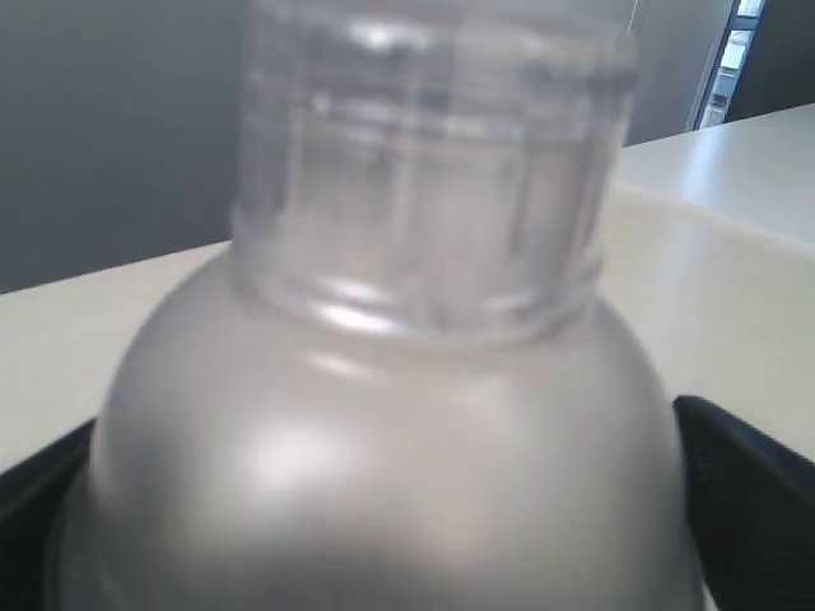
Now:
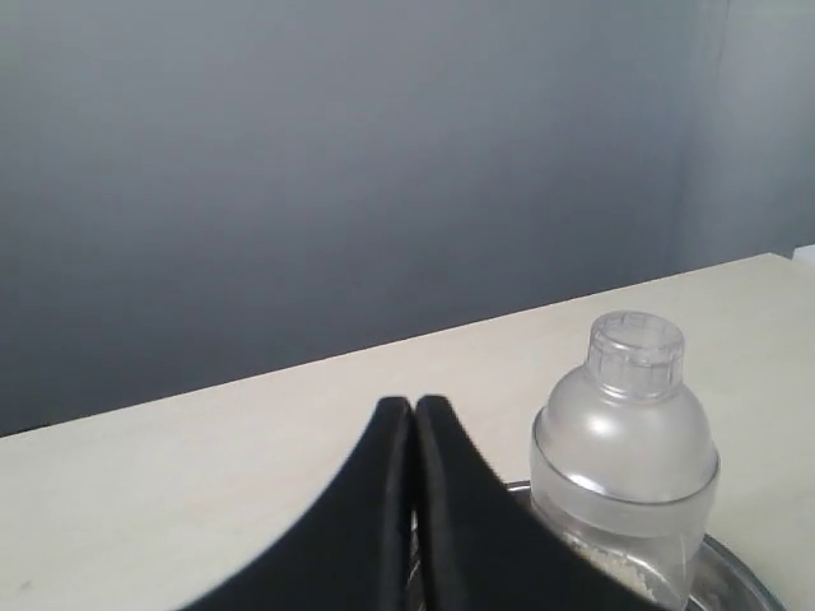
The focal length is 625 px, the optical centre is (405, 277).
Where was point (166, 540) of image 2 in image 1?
out of view
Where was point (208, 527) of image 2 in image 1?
out of view
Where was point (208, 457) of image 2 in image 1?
out of view
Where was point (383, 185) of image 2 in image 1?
[37, 42]
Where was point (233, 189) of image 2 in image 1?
out of view
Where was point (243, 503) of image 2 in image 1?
out of view
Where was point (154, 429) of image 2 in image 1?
out of view
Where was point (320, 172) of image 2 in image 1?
out of view
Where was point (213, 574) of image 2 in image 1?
out of view
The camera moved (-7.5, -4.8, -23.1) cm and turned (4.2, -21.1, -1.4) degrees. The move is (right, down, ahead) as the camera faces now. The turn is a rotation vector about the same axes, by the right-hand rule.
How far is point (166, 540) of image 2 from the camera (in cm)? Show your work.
Match in image 1: out of view, so can't triangulate
Depth by eye ≈ 46.2 cm
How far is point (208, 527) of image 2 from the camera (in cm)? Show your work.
Match in image 1: out of view, so can't triangulate
Depth by eye ≈ 47.3 cm
